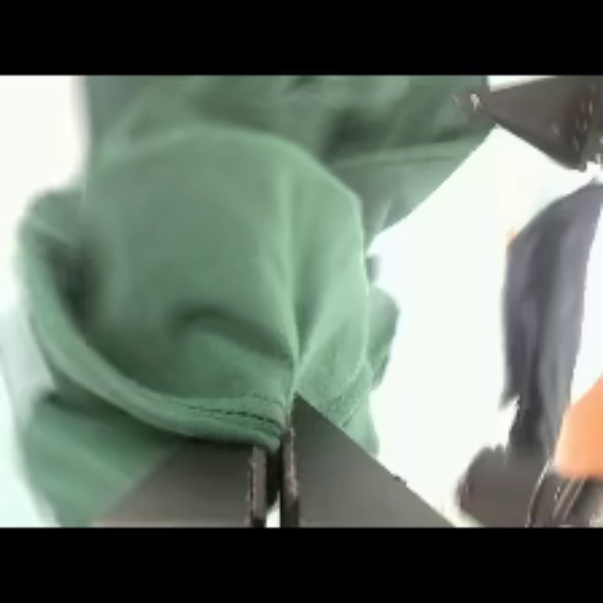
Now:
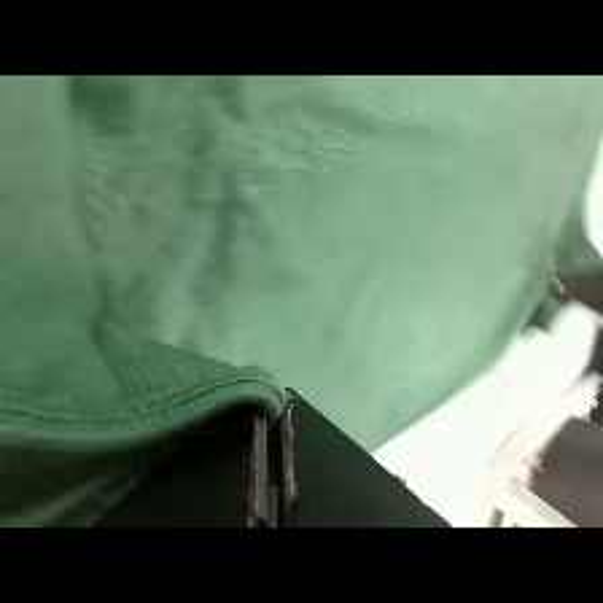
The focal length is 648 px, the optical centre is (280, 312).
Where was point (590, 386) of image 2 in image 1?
[509, 415]
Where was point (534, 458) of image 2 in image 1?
[457, 483]
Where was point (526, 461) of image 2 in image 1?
[449, 486]
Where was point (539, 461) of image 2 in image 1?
[462, 484]
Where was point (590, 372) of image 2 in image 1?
[507, 404]
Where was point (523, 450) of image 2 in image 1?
[446, 477]
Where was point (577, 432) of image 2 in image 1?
[491, 455]
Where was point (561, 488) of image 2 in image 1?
[479, 504]
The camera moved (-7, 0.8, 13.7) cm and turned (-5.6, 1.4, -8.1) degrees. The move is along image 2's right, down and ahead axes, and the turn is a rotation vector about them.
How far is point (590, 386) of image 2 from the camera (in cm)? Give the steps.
Match in image 1: (509, 415)
Lens distortion: small
Without the rotation = (509, 415) rotated by (5.6, -1.4, 8.1) degrees = (477, 380)
Disparity in x = 477 - 590 = -113 px
Pixels from centre = 477 - 280 = 197 px
Depth = (focal length * move right - pixels from centre * move ahead) / disparity = (648 * (-7) - 197 * 13.7) / (-113) = (-4536 - 2698.9) / (-113) = -7234.9 / (-113) = 64.0 cm
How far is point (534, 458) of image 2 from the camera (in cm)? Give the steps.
Match in image 1: (457, 483)
Lens distortion: small
Without the rotation = (457, 483) rotated by (5.6, -1.4, 8.1) degrees = (416, 437)
Disparity in x = 416 - 534 = -118 px
Pixels from centre = 416 - 280 = 136 px
Depth = (focal length * move right - pixels from centre * move ahead) / disparity = (648 * (-7) - 136 * 13.7) / (-118) = (-4536 - 1863.2) / (-118) = -6399.2 / (-118) = 54.2 cm
